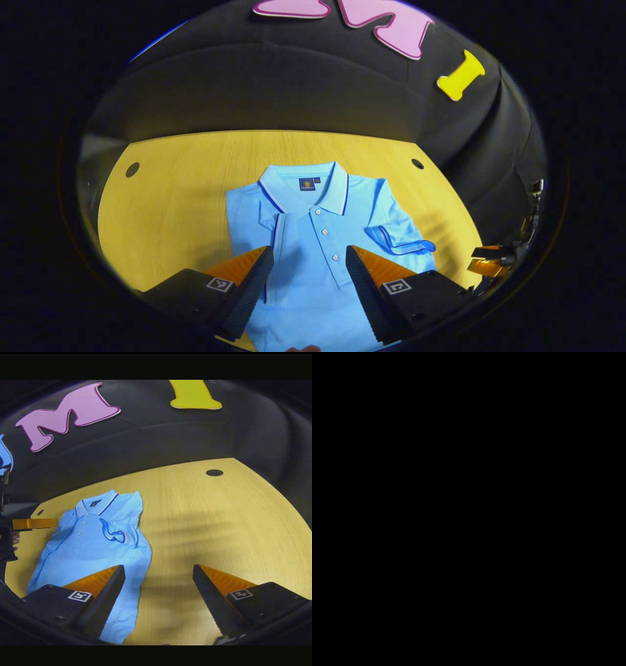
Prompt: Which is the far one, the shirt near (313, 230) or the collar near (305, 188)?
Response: The collar.

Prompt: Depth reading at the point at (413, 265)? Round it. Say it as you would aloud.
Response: Twenty centimetres.

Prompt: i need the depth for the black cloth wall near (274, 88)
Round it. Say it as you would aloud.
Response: Twenty-five centimetres.

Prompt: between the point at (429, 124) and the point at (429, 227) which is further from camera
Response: The point at (429, 124).

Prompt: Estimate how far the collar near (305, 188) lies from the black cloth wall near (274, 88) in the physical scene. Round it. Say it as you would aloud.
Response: Twenty-three centimetres.

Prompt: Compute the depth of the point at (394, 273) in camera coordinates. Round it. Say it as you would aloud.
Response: Eight centimetres.

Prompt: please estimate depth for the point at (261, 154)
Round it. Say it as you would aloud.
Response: Thirty-three centimetres.

